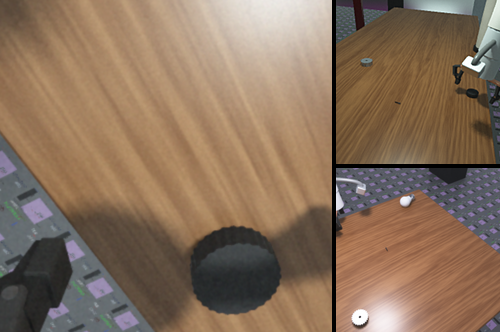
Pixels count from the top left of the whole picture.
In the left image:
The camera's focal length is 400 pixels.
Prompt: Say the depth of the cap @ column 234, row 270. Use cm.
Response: I'd estimate 15.7 centimeters.

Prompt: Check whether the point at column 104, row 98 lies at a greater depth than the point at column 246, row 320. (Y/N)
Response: N

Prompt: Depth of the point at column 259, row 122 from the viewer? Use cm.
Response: The camera is 14.4 centimeters from the point at column 259, row 122.

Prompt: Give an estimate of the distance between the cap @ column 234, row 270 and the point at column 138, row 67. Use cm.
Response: Straight line: 8.5 centimeters.

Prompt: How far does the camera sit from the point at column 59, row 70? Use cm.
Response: Looks like 13.6 centimeters.

